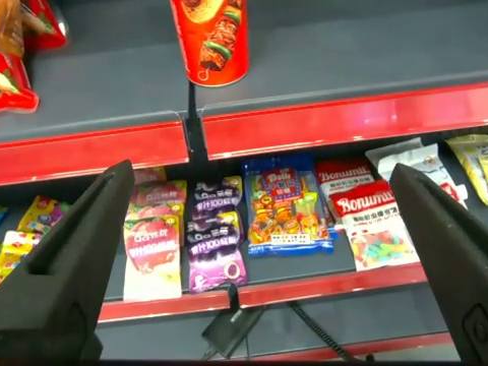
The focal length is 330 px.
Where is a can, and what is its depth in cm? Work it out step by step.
Pixel: (211, 25)
Edge pixels: (180, 43), (247, 41)
Size in pixels = sqrt((247 - 180)**2 + (43 - 41)**2) = 67 px
Actual size ~ 6.2 cm
Distance from the camera = focal length * actual size / size in pixels = 330 * 6.2 / 67 = 30.5 cm
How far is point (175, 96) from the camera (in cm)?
32.1
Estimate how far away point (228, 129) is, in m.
0.302
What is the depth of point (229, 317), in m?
0.939
